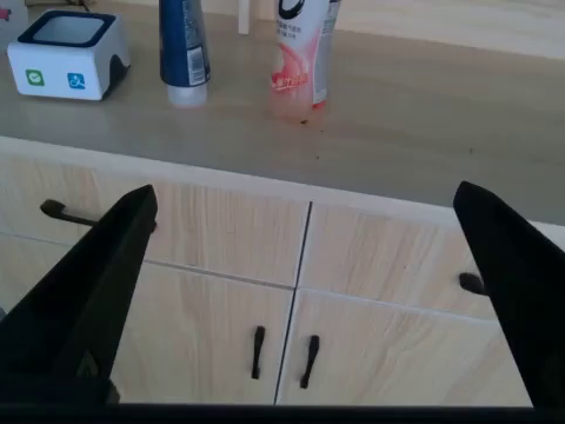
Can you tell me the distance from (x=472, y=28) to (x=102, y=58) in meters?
0.531

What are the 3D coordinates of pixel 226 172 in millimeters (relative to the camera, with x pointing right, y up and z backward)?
(-54, 38, -374)

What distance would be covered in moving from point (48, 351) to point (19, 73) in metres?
0.466

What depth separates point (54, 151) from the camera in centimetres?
38.4

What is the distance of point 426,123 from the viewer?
461 mm

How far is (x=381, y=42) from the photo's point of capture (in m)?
0.612

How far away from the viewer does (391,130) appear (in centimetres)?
44.7

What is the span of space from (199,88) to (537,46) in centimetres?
52.5

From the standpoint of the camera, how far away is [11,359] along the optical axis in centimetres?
6.3

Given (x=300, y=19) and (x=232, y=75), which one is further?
(x=232, y=75)

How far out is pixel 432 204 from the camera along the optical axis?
1.190 ft

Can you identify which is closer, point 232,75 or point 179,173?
point 179,173

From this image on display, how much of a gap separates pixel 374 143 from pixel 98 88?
12.38 inches

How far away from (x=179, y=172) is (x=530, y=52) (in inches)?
22.74

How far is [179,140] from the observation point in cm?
40.4

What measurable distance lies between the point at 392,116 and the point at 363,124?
4.4 centimetres

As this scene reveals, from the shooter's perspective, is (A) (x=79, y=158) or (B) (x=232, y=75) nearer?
(A) (x=79, y=158)

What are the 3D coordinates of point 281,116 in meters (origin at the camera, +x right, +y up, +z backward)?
(0.000, 0.109, -0.438)

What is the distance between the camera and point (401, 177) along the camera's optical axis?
389 millimetres

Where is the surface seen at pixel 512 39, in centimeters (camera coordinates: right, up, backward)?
(35.5, 26.6, -59.1)

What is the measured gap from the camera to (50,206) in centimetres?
42.7
